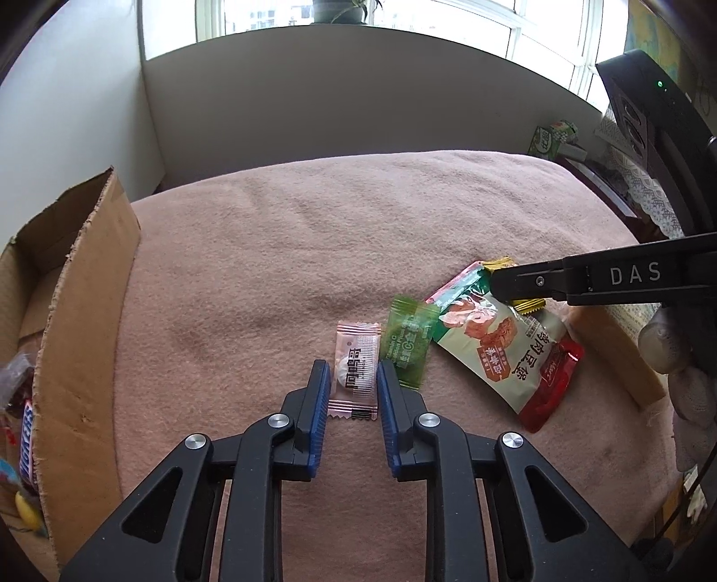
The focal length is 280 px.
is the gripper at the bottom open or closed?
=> partly open
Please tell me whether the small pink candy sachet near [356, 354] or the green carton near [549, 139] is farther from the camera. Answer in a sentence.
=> My answer is the green carton.
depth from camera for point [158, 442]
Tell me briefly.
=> Close to 9.5 cm.
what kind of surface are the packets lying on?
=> a soft pinkish blanket
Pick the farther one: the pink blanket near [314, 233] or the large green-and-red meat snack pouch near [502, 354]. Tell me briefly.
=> Looks like the pink blanket.
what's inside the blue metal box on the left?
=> it's brown cardboard, not blue metal, and has some packaged snacks in it
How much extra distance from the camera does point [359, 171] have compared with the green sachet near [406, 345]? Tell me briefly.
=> Approximately 10.1 cm.
